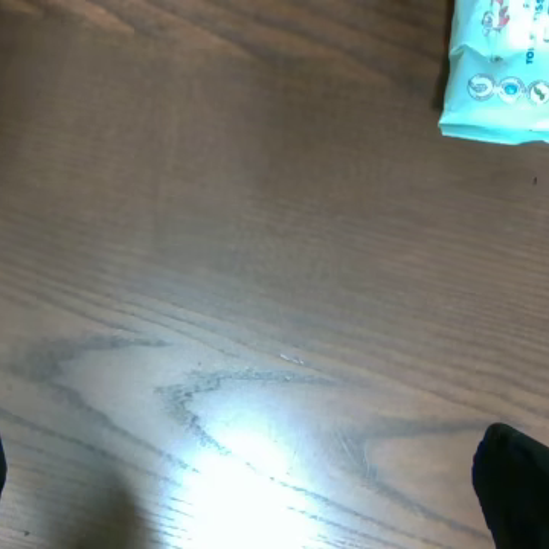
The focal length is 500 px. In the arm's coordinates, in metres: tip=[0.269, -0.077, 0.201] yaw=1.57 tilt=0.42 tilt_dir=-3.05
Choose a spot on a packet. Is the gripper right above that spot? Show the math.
Packet: at (522, 46)
Spot straight below the gripper: (245, 317)
Offset right in the image ≈ 0.144 m
Offset up in the image ≈ 0.149 m
Image right, in the arm's axes = (cos(yaw), sin(yaw)) = (cos(1.57), sin(1.57)) = (0.001, 1.000)
Image up, in the arm's axes = (-sin(yaw), cos(yaw)) = (-1.000, 0.001)
Move = offset right × image right + offset up × image up = 0.144 × (0.001, 1.000) + 0.149 × (-1.000, 0.001) = (-0.149, 0.144) m
Target = tip + move = (0.269, -0.077) + (-0.149, 0.144) = (0.120, 0.067) m
Distance to move = √((-0.149)² + 0.144²) = 0.207 m
Lined up (within 0.02 m)? 0.207 ≥ 0.02, so no
